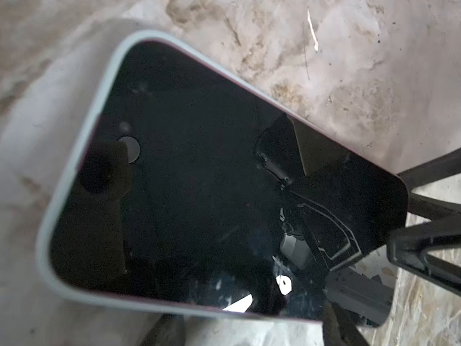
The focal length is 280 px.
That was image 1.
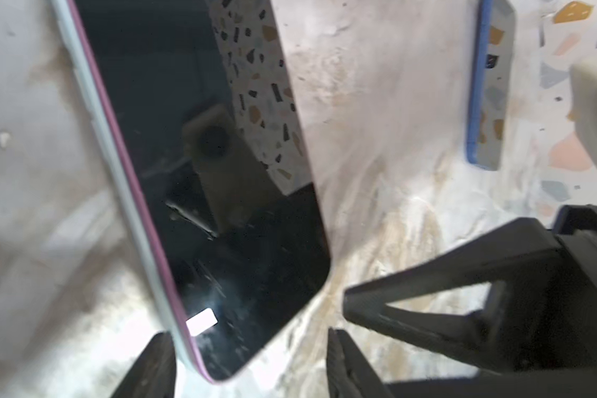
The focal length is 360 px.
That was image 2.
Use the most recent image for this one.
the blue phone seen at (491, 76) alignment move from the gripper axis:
21cm right, 0cm up
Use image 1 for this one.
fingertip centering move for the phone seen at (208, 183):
2cm left, 4cm up
